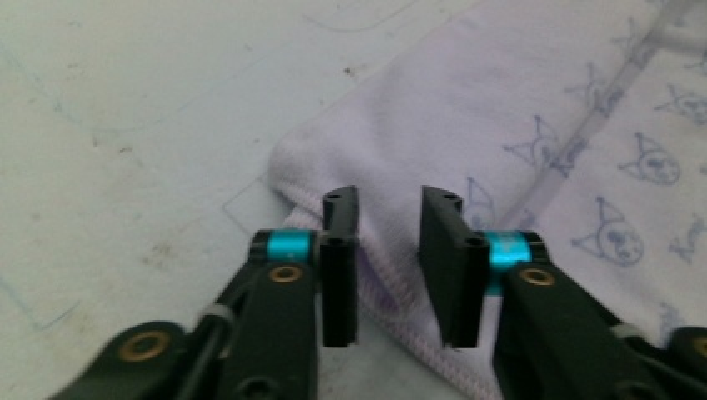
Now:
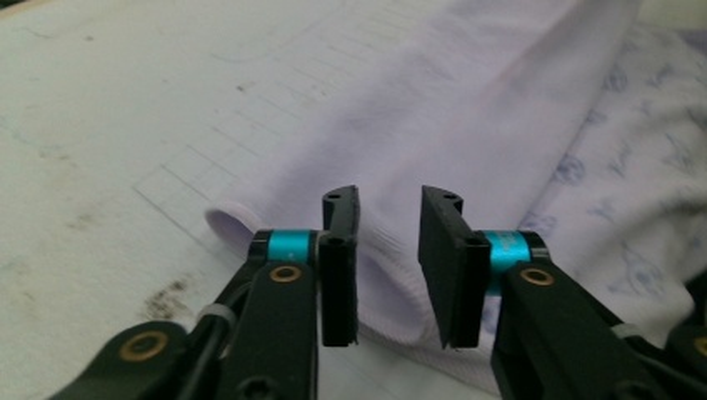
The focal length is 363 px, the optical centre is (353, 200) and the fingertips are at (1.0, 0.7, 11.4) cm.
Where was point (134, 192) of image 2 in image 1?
[224, 215]
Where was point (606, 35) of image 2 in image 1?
out of view
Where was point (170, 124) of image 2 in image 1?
[262, 113]
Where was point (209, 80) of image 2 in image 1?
[305, 54]
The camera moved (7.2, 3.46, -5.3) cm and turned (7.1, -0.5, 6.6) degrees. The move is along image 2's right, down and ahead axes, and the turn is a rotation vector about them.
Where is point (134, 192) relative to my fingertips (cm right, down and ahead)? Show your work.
Match in image 1: (224, 215)
Lens distortion: small
With the camera's turn undone = (224, 215) rotated by (-7.1, 0.5, -6.6) degrees = (231, 275)
Shift in x = 231 - 134 = 97 px
Pixels from centre = 231 - 353 = -122 px
Depth = (focal length × move right - pixels from centre × move ahead) / shift = (363 × 7.2 - (-122) × (-5.3)) / 97 = (2613.6 - 646.6) / 97 = 1967 / 97 = 20.3 cm
Right of the camera = (x - centre x) × depth / focal length = (134 - 353) × 20.3 / 363 = -12.2 cm
Down from the camera = (y - centre y) × depth / focal length = (192 - 200) × 20.3 / 363 = -0.4 cm
From the fingertips = (right, down, depth) - fingertips = (-12.2, -0.4, 20.3) - (1.0, 0.7, 11.4) = (-13.2, -1.1, 8.9) cm
If I closed now, would that point be between the fingertips? no
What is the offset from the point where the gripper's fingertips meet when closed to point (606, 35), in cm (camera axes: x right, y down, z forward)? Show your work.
Match in image 1: out of view, so can't triangulate
Estimated depth ≈ 26.0 cm
Right of the camera ≈ 18.3 cm
Down from the camera ≈ -11.9 cm
From the fingertips = (right, down, depth) - fingertips = (18.3, -11.9, 26.0) - (1.0, 0.7, 11.4) = (17.3, -12.6, 14.6) cm
If I closed now, would that point be between the fingertips? no
